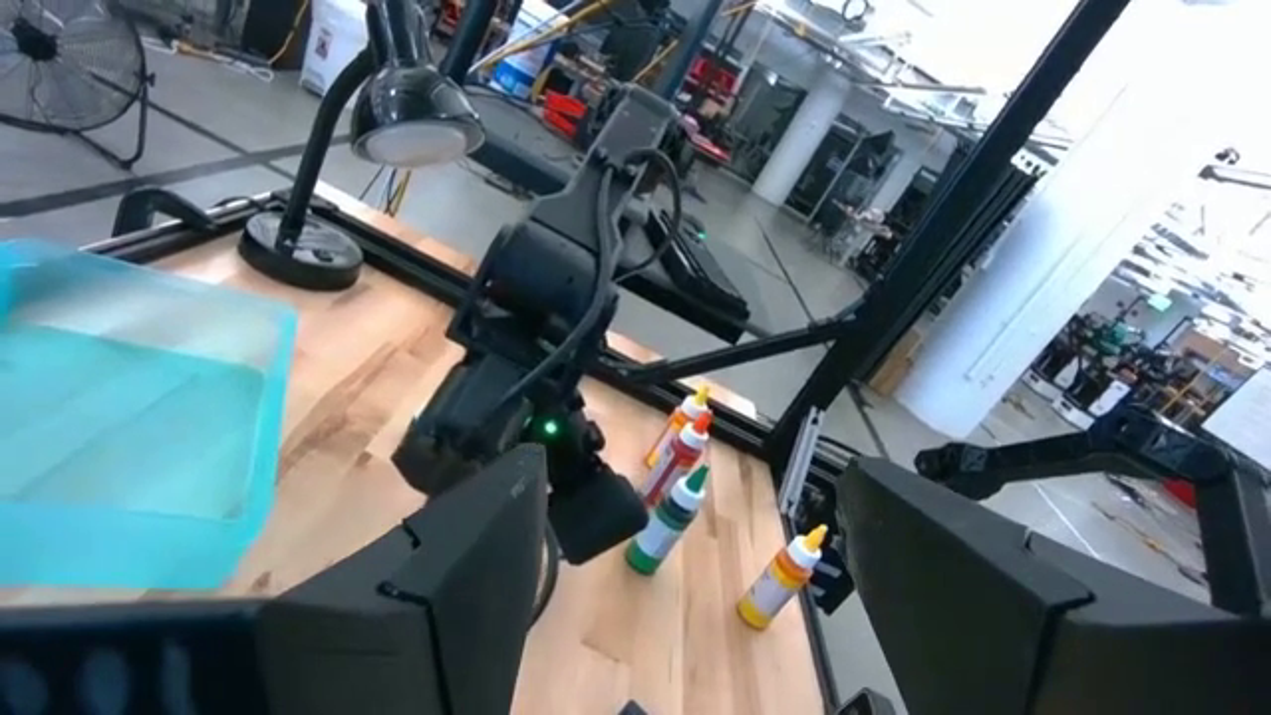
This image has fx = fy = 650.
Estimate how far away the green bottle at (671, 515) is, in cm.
56.6
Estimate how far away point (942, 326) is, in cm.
367.3
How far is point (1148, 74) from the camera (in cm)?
313.9
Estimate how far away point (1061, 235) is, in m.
3.337
